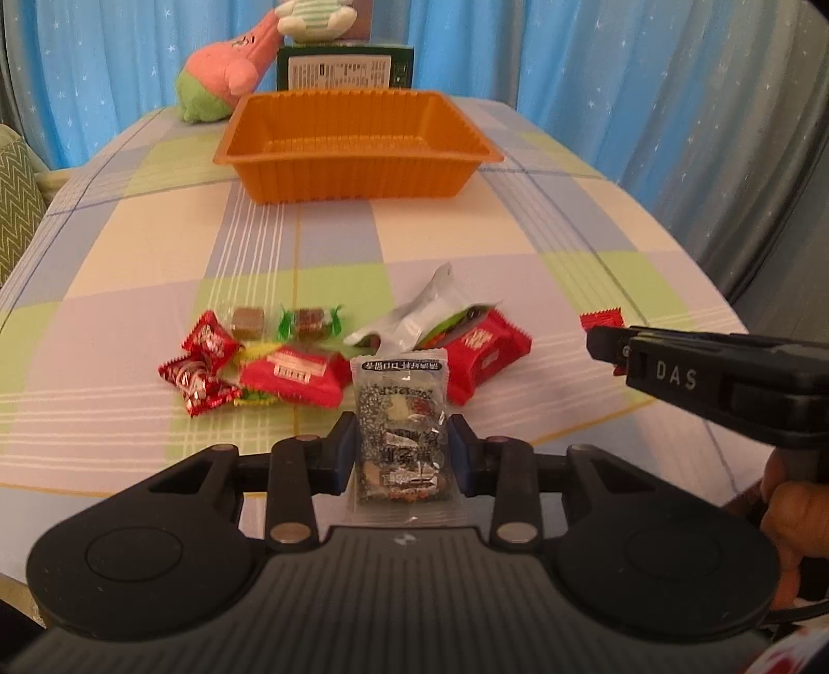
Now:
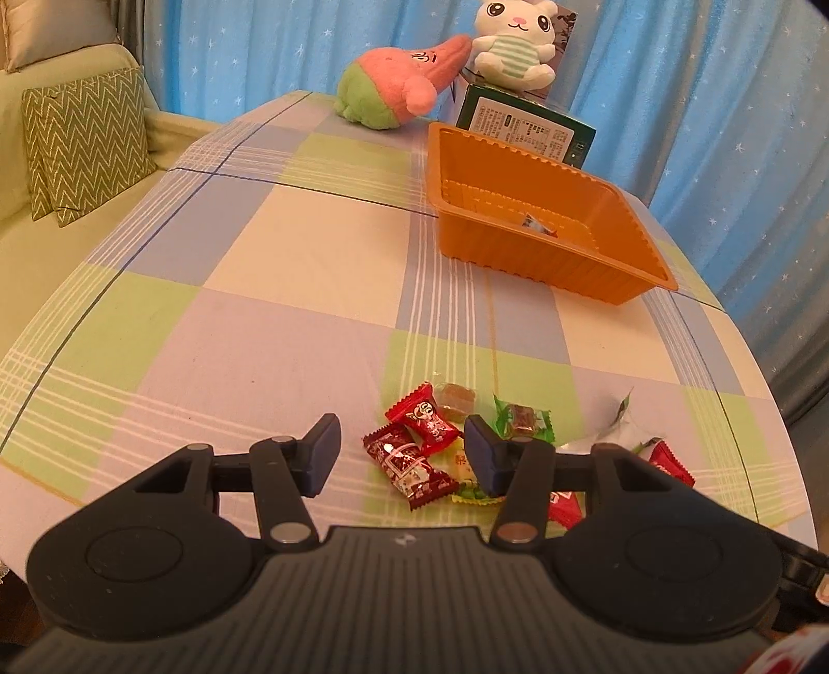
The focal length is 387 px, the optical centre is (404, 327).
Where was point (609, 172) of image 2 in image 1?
[468, 86]
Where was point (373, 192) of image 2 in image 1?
[203, 175]
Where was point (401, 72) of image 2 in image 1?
[221, 63]
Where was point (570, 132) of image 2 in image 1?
[387, 59]
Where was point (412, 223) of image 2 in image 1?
[232, 189]
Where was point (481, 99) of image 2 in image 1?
[290, 59]
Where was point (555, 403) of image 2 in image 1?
[361, 301]
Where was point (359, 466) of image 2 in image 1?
[167, 395]
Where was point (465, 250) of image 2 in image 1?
[271, 194]
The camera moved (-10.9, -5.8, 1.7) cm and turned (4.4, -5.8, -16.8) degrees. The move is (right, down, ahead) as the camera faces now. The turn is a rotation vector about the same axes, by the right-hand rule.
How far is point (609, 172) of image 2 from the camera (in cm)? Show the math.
In image 1: (468, 86)
Lens distortion: too large to triangulate
Depth ≈ 79.1 cm
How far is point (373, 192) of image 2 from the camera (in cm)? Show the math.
In image 1: (203, 175)
Lens distortion: too large to triangulate
Depth ≈ 40.6 cm
